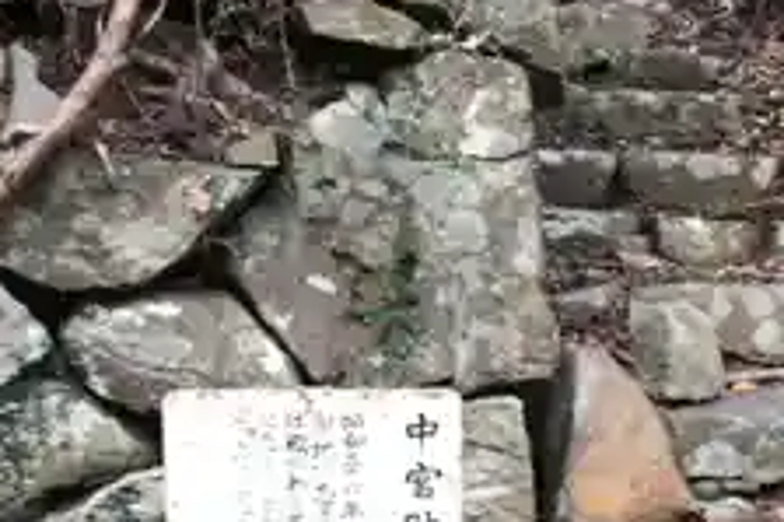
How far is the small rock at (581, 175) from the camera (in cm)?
491.8
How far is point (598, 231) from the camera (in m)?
4.668
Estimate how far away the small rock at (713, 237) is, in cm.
473.8
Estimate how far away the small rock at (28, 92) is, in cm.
300.4
